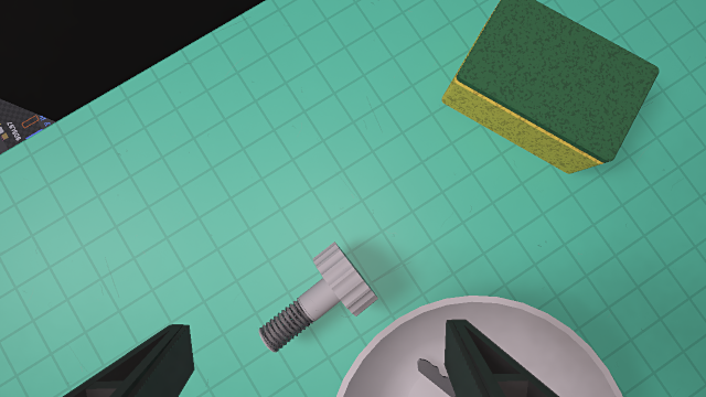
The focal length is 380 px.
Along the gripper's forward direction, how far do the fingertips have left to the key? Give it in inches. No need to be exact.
around 3 inches

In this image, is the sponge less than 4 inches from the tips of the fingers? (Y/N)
N

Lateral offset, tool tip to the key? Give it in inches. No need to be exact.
right by 2 inches

